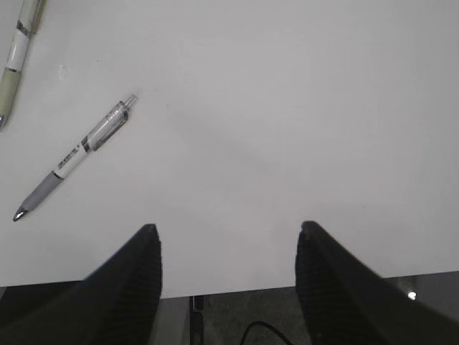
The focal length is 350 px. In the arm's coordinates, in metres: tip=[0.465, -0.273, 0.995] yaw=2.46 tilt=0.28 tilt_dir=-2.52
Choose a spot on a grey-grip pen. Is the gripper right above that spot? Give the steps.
Grey-grip pen: pixel (75, 157)
Where the gripper would land: (205, 151)
Offset right in the picture ≈ -0.113 m
Offset up in the picture ≈ -0.003 m
Picture right, in the arm's axes = (cos(yaw), sin(yaw)) = (cos(2.46), sin(2.46)) = (-0.777, 0.630)
Picture up, in the arm's axes = (-sin(yaw), cos(yaw)) = (-0.630, -0.777)
Move = offset right × picture right + offset up × picture up = -0.113 × (-0.777, 0.630) + (-0.003) × (-0.630, -0.777) = (0.090, -0.069) m
New position = tip + move = (0.465, -0.273) + (0.090, -0.069) = (0.555, -0.342) m
Distance to move = √(0.090² + (-0.069)²) = 0.113 m
Lined up (within 0.02 m)? 0.113 ≥ 0.02, so no
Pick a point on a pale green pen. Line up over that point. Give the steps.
Pale green pen: pixel (18, 50)
Where the gripper would land: (205, 151)
Offset right in the picture ≈ -0.156 m
Offset up in the picture ≈ 0.087 m
Picture right, in the arm's axes = (cos(yaw), sin(yaw)) = (cos(2.46), sin(2.46)) = (-0.777, 0.630)
Picture up, in the arm's axes = (-sin(yaw), cos(yaw)) = (-0.630, -0.777)
Move = offset right × picture right + offset up × picture up = -0.156 × (-0.777, 0.630) + 0.087 × (-0.630, -0.777) = (0.066, -0.166) m
New position = tip + move = (0.465, -0.273) + (0.066, -0.166) = (0.531, -0.439) m
Distance to move = √(0.066² + (-0.166)²) = 0.179 m
Lined up before the move (within 0.02 m)? 0.179 ≥ 0.02, so no
